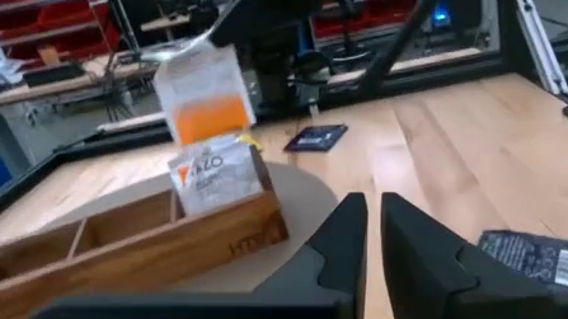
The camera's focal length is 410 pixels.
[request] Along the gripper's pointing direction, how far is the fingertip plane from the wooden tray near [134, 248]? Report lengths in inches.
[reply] 6.5 inches.
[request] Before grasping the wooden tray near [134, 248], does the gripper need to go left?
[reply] Yes.
